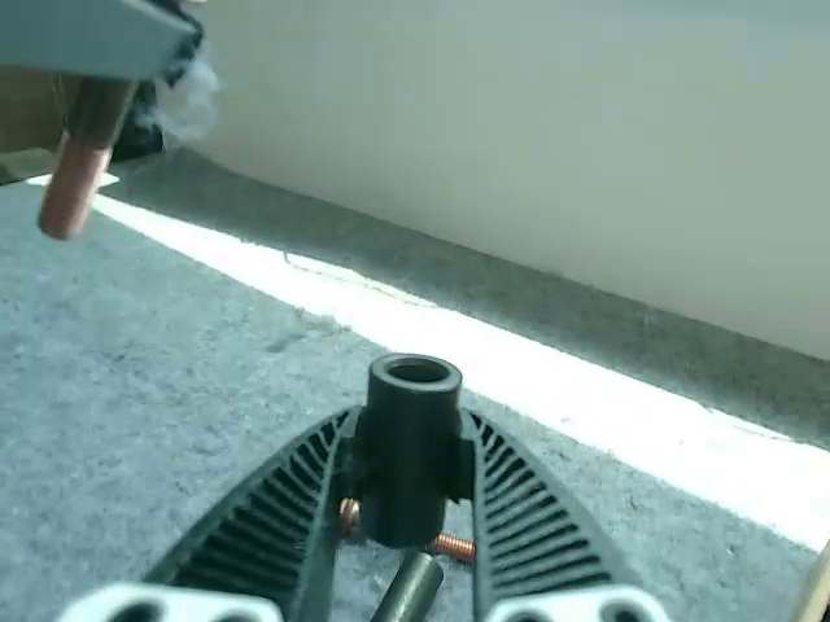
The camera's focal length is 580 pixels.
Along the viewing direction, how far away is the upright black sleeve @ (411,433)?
Looks like 10.8 centimeters.
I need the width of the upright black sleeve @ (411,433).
2.0 centimeters or so.
